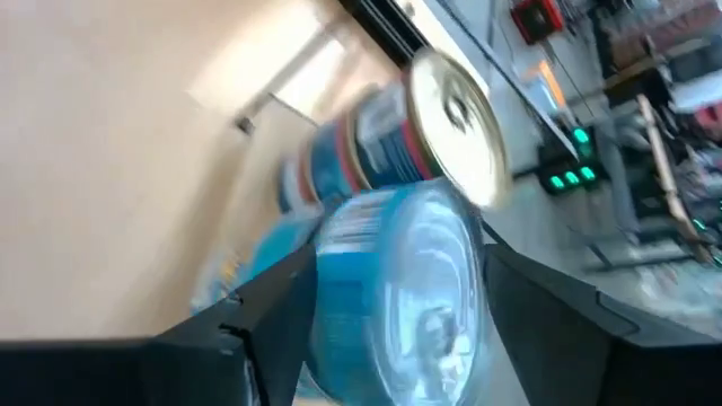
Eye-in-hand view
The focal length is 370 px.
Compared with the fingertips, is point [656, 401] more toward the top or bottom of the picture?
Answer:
Point [656, 401] is closer to the bottom edge than the fingertips.
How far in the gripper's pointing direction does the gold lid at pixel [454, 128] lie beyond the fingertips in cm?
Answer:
Roughly 9.4 cm.
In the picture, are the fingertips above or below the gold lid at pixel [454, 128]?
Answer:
The fingertips appear below the gold lid at pixel [454, 128] in the picture.
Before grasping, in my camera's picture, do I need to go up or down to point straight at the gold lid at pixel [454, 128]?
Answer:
Direction: up.
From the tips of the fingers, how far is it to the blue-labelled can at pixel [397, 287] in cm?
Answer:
0.7 cm from the fingertips.
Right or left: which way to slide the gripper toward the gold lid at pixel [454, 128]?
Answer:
Going by the photo, right.
